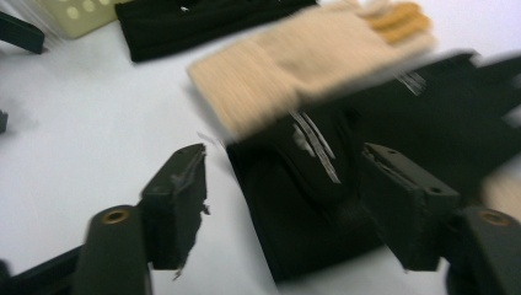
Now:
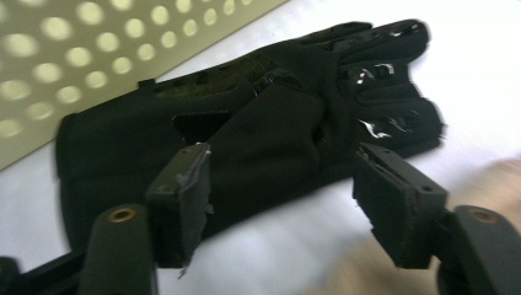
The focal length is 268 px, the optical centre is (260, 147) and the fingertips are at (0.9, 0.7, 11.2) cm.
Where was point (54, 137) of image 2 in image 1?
[117, 17]
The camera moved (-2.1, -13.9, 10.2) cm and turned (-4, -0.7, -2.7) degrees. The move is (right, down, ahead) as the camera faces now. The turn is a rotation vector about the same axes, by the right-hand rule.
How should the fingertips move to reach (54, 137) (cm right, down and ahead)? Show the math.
Same point in image 1: (117, 17)
Lens distortion: small
Corrected for the turn = (117, 17) rotated by (4, 0.7, 2.7) degrees = (123, -13)
Parallax in y = -13 - 137 = -150 px
Pixels from centre = -13 - 147 = -160 px
Depth = (focal length * move down - pixels from centre * move ahead) / parallax = (268 * (-13.9) - (-160) * 10.2) / (-150) = (-3725.2 - (-1632)) / (-150) = -2093.2 / (-150) = 14.0 cm
Right of the camera = (x - centre x) * depth / focal length = (54 - 260) * 14.0 / 268 = -10.8 cm
Down from the camera = (y - centre y) * depth / focal length = (137 - 147) * 14.0 / 268 = -0.5 cm
Offset = (right, down, depth) - fingertips = (-10.8, -0.5, 14.0) - (0.9, 0.7, 11.2) = (-11.7, -1.2, 2.8) cm
Between the fingers? no
